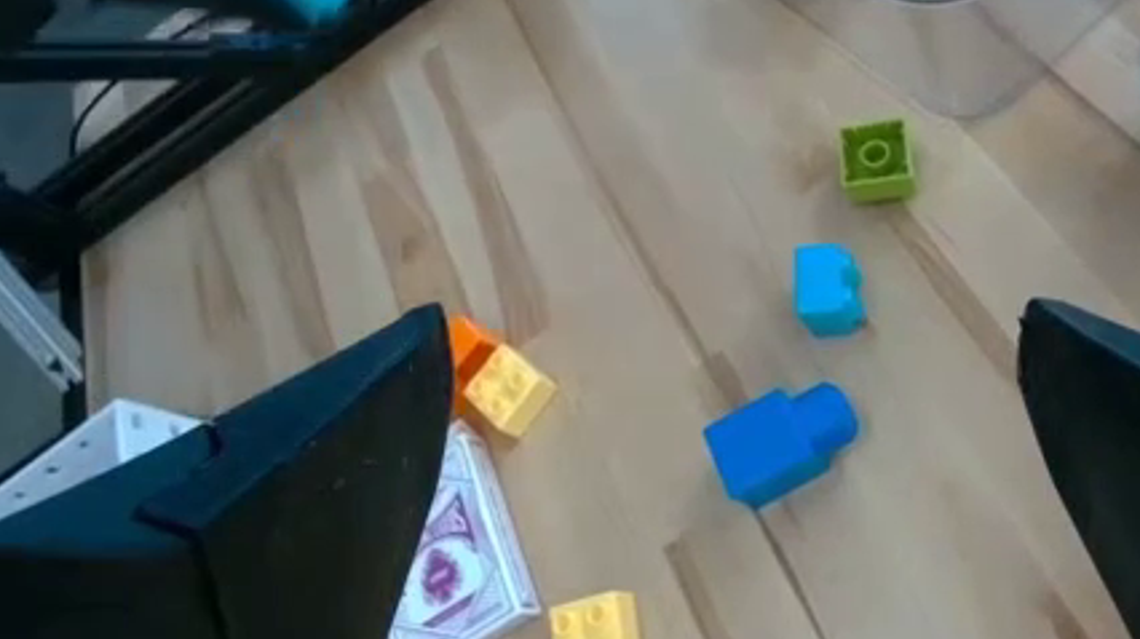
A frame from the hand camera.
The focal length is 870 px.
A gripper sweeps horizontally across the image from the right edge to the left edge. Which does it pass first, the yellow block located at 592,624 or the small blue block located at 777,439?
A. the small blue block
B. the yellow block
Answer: A
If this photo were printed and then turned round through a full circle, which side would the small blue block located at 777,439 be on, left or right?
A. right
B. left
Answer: A
